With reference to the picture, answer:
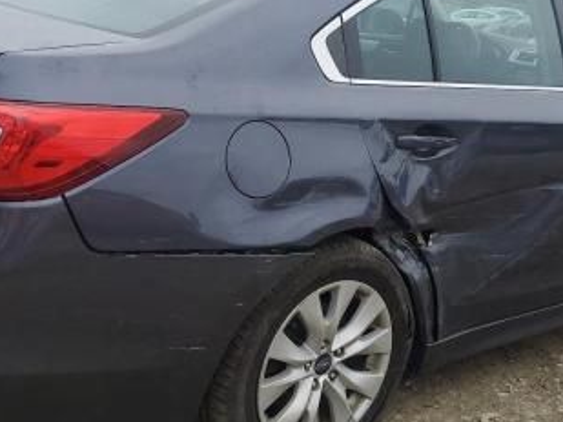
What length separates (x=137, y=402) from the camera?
7.85 feet

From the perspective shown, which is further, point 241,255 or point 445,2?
point 445,2

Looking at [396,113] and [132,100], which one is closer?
[132,100]

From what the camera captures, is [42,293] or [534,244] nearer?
[42,293]

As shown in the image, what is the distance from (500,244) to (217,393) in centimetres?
104

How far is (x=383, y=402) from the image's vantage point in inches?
115

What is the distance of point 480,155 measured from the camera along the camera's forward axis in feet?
9.50

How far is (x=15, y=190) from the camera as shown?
6.88 feet

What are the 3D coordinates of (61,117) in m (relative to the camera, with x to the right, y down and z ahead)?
(-0.46, -0.20, 2.13)

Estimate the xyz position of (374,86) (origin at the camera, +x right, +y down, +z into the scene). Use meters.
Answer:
(0.25, -0.33, 2.67)

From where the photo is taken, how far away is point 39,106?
6.95 feet

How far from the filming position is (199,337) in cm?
239

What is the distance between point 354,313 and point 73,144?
3.21 feet

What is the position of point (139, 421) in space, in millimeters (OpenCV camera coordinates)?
(-339, 502, 2429)

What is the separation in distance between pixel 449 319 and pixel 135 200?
1.19 m

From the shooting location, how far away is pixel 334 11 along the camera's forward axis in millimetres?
2636

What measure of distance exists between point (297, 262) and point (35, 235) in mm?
668

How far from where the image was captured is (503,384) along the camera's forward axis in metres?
3.53

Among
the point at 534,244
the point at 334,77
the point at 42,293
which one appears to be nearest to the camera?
the point at 42,293

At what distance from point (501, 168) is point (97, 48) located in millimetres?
1301

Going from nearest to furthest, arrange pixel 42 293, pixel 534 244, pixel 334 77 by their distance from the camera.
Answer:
1. pixel 42 293
2. pixel 334 77
3. pixel 534 244

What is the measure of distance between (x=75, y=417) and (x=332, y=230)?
0.76 meters

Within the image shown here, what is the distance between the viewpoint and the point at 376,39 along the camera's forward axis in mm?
2731
